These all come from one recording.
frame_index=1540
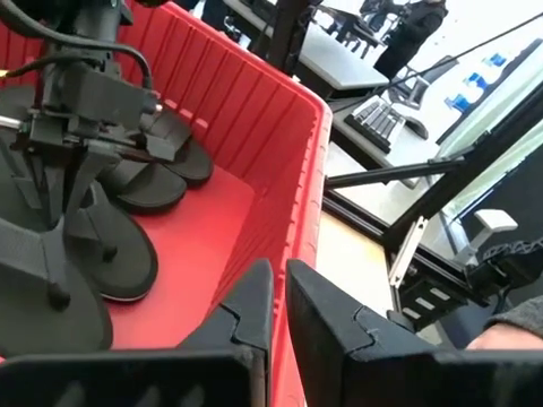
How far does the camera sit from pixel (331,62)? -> 1148mm
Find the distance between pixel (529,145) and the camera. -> 3380mm
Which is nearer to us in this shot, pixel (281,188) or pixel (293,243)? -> Pixel (293,243)
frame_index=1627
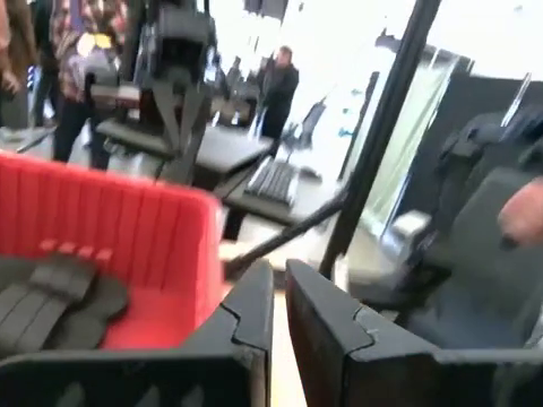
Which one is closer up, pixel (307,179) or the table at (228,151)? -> The table at (228,151)
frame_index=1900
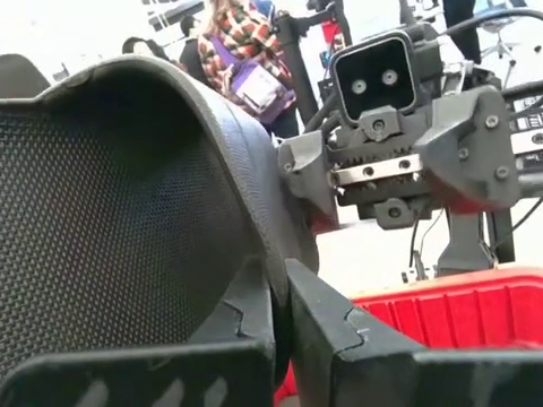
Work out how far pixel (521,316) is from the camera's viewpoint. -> 396mm
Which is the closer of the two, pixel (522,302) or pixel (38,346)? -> Pixel (38,346)
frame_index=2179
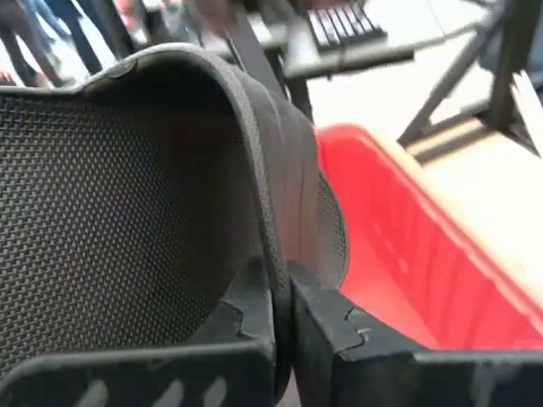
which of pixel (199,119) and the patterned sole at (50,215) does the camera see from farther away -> Pixel (199,119)
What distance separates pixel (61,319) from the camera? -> 120mm
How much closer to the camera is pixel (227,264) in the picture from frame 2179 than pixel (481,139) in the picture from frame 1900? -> 36mm
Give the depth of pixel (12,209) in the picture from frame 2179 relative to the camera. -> 115mm
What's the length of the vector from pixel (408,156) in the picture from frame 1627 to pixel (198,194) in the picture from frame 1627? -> 3569mm
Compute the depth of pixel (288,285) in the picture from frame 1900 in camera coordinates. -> 89mm
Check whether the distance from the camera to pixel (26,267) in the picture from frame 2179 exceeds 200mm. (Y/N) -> N
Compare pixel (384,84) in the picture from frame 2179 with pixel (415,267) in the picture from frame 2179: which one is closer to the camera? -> Pixel (415,267) in the picture from frame 2179
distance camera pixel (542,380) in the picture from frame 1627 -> 38mm
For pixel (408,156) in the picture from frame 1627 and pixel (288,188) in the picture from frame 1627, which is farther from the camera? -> Pixel (408,156) in the picture from frame 1627
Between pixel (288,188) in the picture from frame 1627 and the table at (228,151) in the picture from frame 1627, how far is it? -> 251mm
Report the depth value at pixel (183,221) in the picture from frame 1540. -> 507mm
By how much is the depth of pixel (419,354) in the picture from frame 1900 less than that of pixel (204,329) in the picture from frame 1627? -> 26mm
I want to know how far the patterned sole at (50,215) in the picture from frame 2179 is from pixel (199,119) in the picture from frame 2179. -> 64mm
